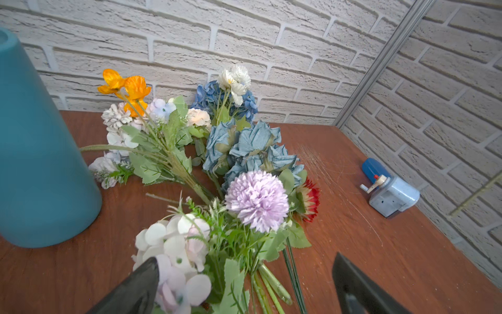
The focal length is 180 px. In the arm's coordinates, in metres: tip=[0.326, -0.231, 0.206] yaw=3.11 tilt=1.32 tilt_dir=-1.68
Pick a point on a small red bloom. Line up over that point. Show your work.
Small red bloom: at (311, 192)
Spot straight below the gripper: (219, 301)
Gap right in the image: about 0.166 m
Gap up in the image: about 0.176 m
Image right, in the arm's axes = (cos(yaw), sin(yaw)) = (cos(3.11), sin(3.11)) = (-1.000, 0.032)
Image up, in the arm's axes = (-sin(yaw), cos(yaw)) = (-0.032, -1.000)
Move = gap right * image right + gap up * image up = 0.166 * (-1.000, 0.032) + 0.176 * (-0.032, -1.000) = (-0.172, -0.171) m
Target = tip + move = (0.326, -0.231) + (-0.172, -0.171) = (0.154, -0.402) m
Length of the move = sqrt((-0.172)^2 + (-0.171)^2) = 0.243 m
Lined up before moving (within 0.02 m)? 0.243 >= 0.02, so no
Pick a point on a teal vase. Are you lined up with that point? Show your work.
Teal vase: at (49, 191)
Spot straight below the gripper: (219, 301)
Gap right in the image: about -0.188 m
Gap up in the image: about 0.083 m
Image right, in the arm's axes = (cos(yaw), sin(yaw)) = (cos(3.11), sin(3.11)) = (-1.000, 0.032)
Image up, in the arm's axes = (-sin(yaw), cos(yaw)) = (-0.032, -1.000)
Move = gap right * image right + gap up * image up = -0.188 * (-1.000, 0.032) + 0.083 * (-0.032, -1.000) = (0.185, -0.089) m
Target = tip + move = (0.326, -0.231) + (0.185, -0.089) = (0.511, -0.320) m
Length of the move = sqrt(0.185^2 + (-0.089)^2) = 0.205 m
Lined up (within 0.02 m)? 0.205 >= 0.02, so no
